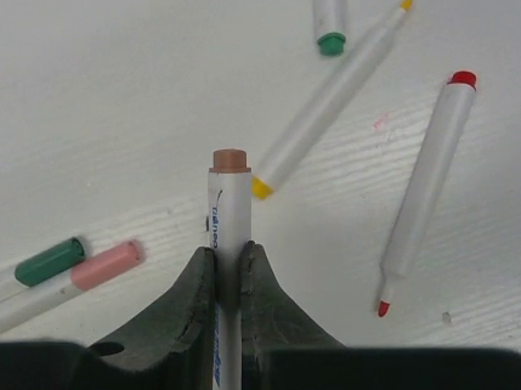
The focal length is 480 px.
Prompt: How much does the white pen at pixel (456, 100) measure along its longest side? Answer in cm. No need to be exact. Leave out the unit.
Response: 11

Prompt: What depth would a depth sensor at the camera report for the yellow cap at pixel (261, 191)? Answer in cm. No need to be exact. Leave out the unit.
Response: 21

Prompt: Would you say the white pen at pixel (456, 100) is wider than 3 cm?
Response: Nope.

